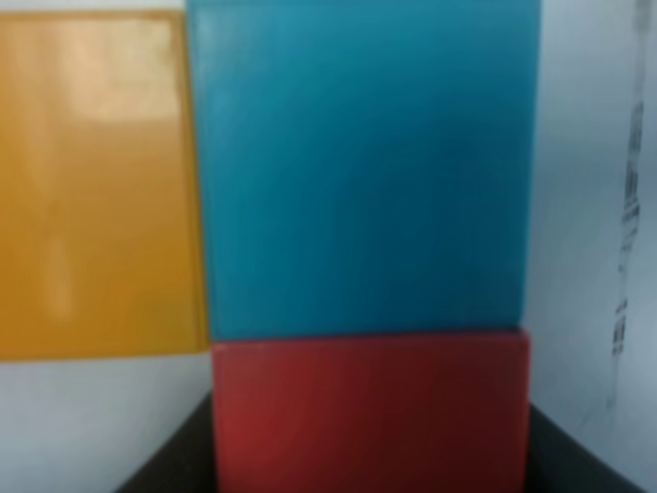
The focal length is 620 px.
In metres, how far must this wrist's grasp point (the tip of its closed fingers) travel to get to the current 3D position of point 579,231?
0.057

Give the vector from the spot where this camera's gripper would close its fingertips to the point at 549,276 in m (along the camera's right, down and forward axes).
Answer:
(0.042, -0.024, 0.006)

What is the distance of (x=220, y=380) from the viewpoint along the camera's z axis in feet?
0.293

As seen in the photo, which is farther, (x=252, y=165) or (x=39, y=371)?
(x=39, y=371)

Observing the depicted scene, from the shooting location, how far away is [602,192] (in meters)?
0.124

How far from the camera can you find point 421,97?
87 millimetres

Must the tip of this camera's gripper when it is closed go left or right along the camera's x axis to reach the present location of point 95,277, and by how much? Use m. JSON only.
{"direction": "left", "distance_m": 0.038}

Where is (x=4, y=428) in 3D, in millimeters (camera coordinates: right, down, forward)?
(-59, 33, 114)

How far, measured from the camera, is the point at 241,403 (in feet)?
0.298

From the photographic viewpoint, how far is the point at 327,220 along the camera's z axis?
8.9 centimetres

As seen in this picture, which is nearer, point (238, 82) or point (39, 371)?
point (238, 82)

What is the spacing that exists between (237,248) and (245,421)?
0.084 feet

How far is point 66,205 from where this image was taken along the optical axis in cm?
9.3

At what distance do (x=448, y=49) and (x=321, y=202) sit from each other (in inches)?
1.06

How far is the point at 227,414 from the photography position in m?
0.091

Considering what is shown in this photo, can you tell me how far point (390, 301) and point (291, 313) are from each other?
1.5 cm

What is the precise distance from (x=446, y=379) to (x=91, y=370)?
0.063 meters

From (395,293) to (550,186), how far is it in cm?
4.8

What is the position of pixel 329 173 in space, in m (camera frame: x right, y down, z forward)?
(0.000, -0.011, 0.088)

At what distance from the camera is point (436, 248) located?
9.1 cm

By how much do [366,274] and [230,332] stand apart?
21 mm

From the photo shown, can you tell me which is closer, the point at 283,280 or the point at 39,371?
the point at 283,280

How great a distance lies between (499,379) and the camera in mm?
93

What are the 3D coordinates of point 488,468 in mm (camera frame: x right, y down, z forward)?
(24, 34, 97)
